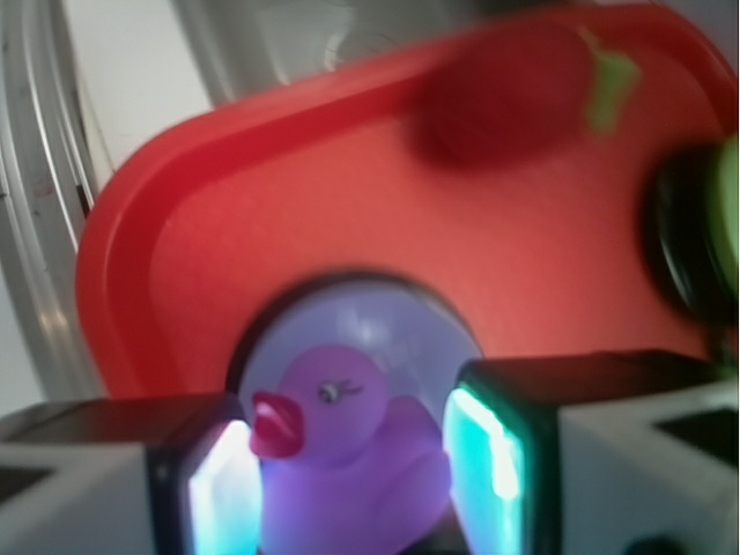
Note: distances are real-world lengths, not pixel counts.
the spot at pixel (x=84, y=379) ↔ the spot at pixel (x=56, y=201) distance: 68 millimetres
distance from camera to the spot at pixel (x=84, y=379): 135 millimetres
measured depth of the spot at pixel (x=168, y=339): 140 millimetres
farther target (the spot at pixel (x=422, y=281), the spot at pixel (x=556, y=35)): the spot at pixel (x=422, y=281)
